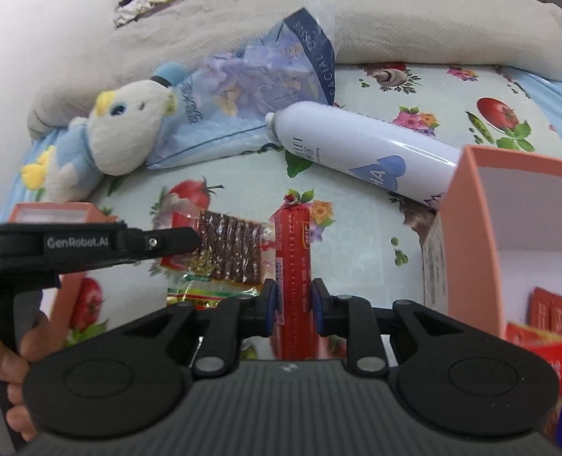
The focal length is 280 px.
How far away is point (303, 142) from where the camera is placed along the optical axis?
0.809 ft

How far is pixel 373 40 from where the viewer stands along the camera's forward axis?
319mm

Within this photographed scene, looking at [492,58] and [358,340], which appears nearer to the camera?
[358,340]

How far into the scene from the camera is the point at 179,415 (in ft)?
0.133

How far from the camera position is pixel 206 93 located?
0.944 feet

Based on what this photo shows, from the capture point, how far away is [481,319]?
0.087 metres

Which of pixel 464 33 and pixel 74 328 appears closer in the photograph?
pixel 74 328

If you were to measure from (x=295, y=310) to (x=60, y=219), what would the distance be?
409 millimetres

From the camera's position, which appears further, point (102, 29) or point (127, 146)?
point (102, 29)

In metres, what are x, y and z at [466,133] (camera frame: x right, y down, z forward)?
(0.219, -0.111, 0.257)

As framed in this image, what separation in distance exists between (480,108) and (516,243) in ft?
0.693

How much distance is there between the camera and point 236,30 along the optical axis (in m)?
0.342

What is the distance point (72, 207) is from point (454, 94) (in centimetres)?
55.4

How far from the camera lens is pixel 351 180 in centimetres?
26.0

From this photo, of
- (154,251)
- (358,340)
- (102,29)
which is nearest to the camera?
(358,340)

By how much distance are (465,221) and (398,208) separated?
0.121 m

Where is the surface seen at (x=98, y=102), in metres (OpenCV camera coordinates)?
(-0.233, -0.156, 0.263)

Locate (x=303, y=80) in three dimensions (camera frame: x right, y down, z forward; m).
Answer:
(0.022, -0.150, 0.251)

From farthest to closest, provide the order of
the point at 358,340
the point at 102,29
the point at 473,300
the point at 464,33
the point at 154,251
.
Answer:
the point at 102,29 → the point at 464,33 → the point at 154,251 → the point at 473,300 → the point at 358,340

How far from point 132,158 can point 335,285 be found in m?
0.269

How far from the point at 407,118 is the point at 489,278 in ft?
0.854

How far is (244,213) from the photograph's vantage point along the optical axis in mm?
265

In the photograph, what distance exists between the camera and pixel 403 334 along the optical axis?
0.074 m
